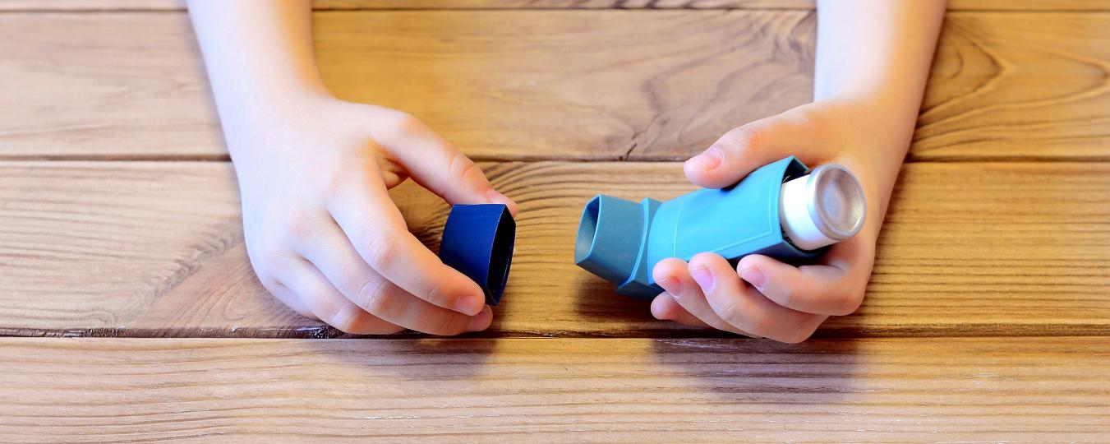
Would you mind estimating how wide the dark blue inhaler cap at (481, 246) is? -> 3.1 centimetres.
